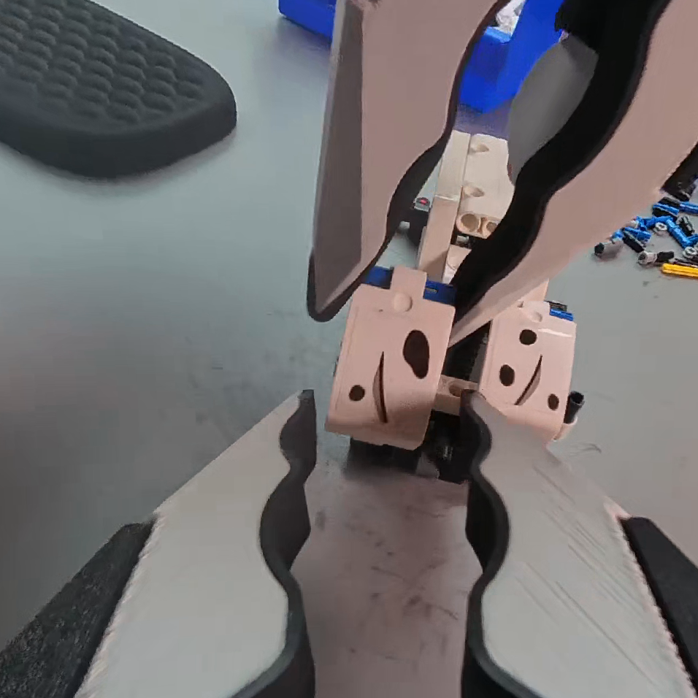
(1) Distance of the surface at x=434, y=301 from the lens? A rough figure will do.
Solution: About 14cm from the camera.
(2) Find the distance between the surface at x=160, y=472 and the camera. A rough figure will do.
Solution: Roughly 21cm from the viewpoint.
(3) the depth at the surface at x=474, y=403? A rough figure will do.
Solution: Approximately 13cm.
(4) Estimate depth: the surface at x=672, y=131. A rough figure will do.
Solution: Roughly 12cm.
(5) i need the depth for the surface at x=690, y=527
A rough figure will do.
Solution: Its depth is about 22cm.
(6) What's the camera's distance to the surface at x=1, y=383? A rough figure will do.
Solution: The camera is 23cm from the surface at x=1, y=383.
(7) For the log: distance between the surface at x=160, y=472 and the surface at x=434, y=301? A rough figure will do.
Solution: approx 12cm
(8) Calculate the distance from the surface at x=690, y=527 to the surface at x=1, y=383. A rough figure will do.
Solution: It's about 27cm.
